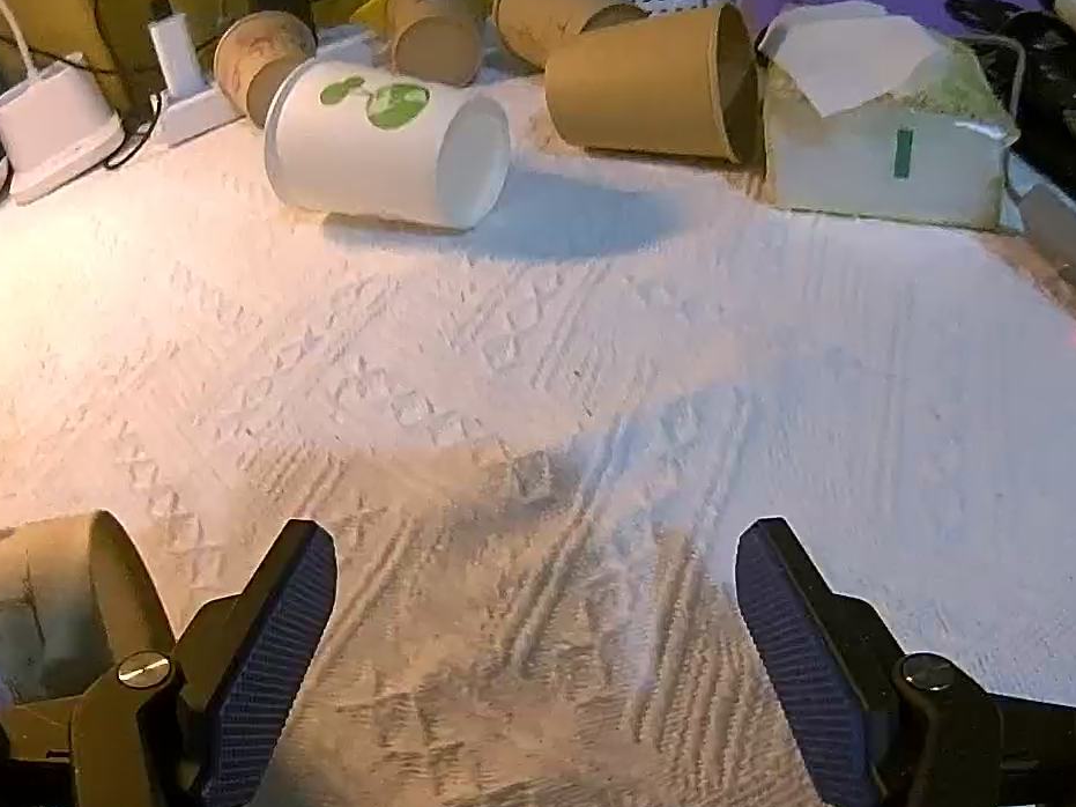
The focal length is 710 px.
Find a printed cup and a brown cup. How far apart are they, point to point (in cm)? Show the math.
Printed cup: pixel (375, 143), depth ≈ 25.1 cm
Brown cup: pixel (670, 86), depth ≈ 25.9 cm
Offset in the image plane ≈ 11.4 cm
Depth offset = 25.9 − 25.1 = 0.8 cm
Distance = √(offset in the image plane² + depth offset²) = √(11.4² + 0.8²) = 11.4 cm
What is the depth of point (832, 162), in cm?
23.1
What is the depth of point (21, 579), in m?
0.097
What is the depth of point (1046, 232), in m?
0.193
